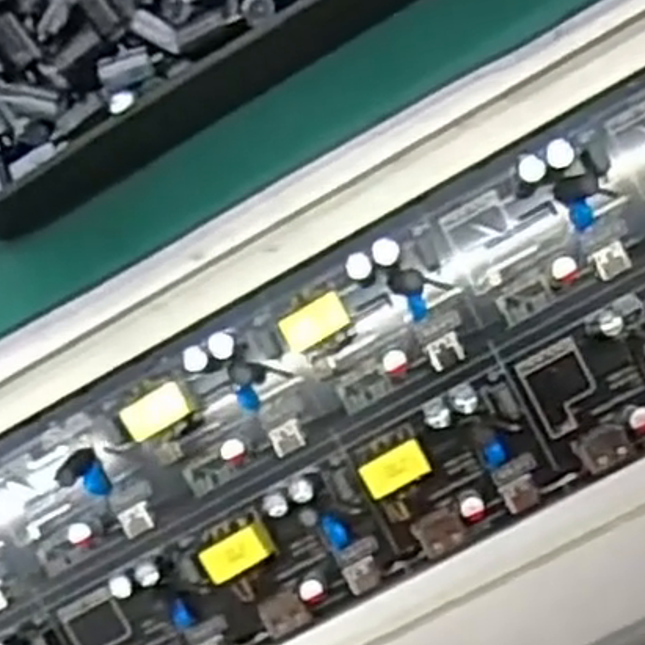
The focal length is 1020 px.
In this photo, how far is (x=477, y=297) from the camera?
293mm

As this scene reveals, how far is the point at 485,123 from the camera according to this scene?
290 mm

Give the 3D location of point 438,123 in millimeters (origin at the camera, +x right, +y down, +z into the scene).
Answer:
(32, -52, 287)

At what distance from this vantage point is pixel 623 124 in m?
0.29

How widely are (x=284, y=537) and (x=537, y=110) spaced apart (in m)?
0.14

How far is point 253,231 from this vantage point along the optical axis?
290mm

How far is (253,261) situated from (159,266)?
26 millimetres

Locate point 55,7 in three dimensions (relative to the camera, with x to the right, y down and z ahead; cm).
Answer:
(-6.7, -7.8, 27.7)

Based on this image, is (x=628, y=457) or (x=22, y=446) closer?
(x=628, y=457)

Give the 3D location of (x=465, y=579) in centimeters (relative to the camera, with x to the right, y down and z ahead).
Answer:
(4.1, 7.4, 28.5)

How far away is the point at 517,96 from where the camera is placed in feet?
0.95

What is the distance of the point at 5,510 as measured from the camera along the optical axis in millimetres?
306

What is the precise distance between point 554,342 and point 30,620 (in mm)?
176

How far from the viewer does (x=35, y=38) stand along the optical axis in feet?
0.91

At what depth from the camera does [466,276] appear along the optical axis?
0.29 metres

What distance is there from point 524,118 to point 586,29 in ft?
0.09

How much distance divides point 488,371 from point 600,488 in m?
0.05

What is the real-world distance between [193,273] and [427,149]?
0.07 m

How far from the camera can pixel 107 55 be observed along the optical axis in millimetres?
275
